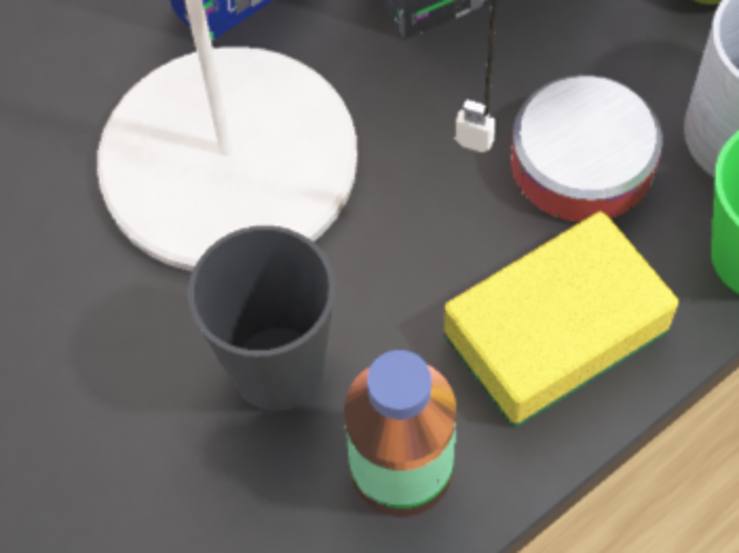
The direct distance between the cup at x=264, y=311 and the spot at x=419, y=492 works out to 13.9 cm.
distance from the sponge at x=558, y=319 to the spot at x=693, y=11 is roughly 25.7 cm
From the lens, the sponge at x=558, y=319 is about 78.2 cm away.
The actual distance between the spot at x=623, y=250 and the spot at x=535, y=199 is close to 7.2 cm.
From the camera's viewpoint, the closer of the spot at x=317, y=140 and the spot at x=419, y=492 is the spot at x=419, y=492.
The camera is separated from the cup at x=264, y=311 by 80.7 cm.
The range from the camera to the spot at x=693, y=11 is 92.1 cm.
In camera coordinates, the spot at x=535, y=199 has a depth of 84.9 cm.
